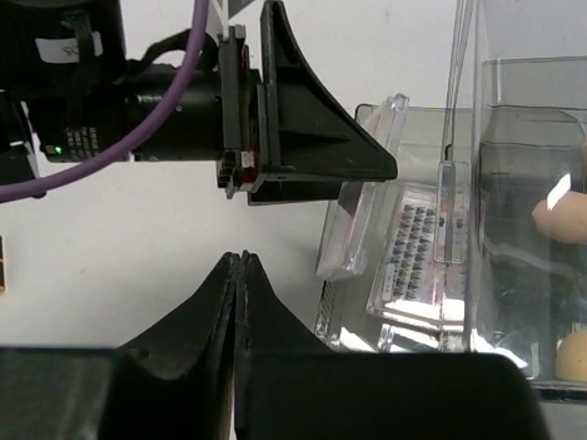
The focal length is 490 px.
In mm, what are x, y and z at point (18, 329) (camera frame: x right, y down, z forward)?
(-299, 118, 513)

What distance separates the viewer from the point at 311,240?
1.613 feet

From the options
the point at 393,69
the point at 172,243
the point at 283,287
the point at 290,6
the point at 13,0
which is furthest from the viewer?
the point at 290,6

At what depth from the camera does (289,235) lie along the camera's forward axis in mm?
499

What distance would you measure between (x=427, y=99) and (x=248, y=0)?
0.274m

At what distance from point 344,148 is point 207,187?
0.948ft

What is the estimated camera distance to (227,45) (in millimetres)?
284

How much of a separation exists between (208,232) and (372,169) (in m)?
0.272

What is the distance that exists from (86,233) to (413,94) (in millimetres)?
399

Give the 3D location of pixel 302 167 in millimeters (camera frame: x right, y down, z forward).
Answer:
(5, -29, 272)

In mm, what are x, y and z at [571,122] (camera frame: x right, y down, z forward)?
(195, -69, 353)

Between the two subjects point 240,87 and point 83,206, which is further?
point 83,206

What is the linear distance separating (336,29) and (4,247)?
1.590ft

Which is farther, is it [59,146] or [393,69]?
[393,69]

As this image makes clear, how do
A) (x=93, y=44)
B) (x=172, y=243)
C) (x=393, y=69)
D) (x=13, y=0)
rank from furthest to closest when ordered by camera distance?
(x=393, y=69) > (x=172, y=243) > (x=93, y=44) > (x=13, y=0)

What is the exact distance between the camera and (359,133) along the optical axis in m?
0.288

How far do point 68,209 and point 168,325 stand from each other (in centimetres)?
54.3

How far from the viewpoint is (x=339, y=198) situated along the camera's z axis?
1.159ft

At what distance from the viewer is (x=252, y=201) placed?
13.76 inches

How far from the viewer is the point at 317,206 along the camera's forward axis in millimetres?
507

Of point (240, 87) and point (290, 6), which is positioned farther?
point (290, 6)

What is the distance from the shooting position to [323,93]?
281mm

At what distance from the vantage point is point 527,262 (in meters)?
0.325
